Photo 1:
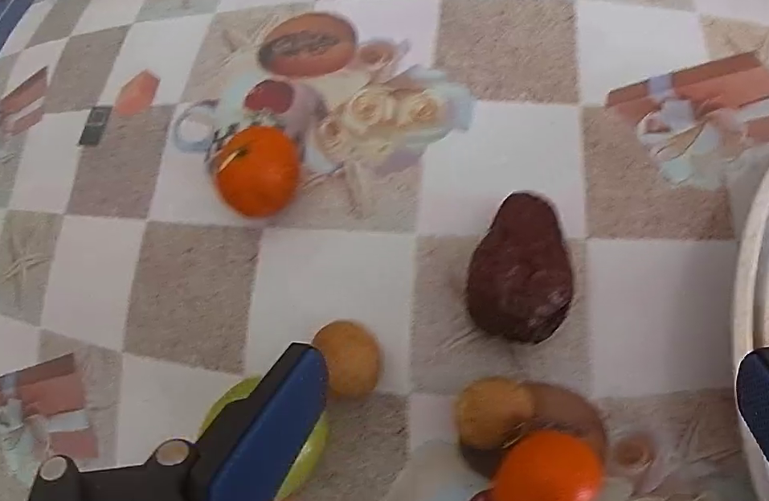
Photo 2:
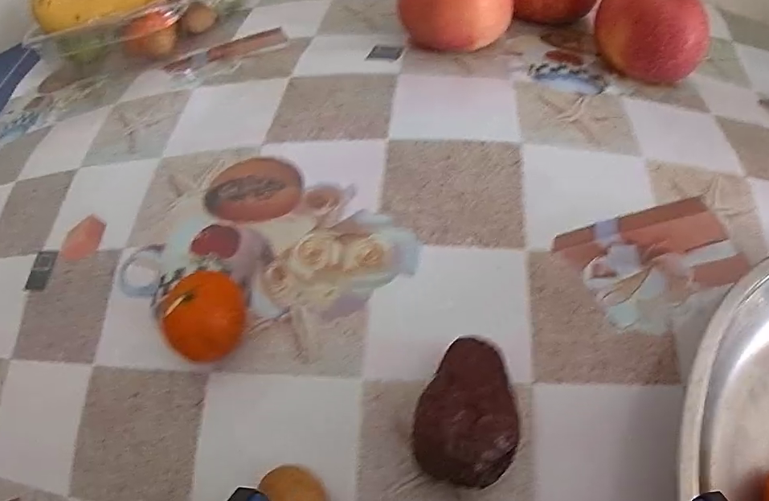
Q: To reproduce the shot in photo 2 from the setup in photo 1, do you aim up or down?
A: up
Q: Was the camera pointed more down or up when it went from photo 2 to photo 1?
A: down
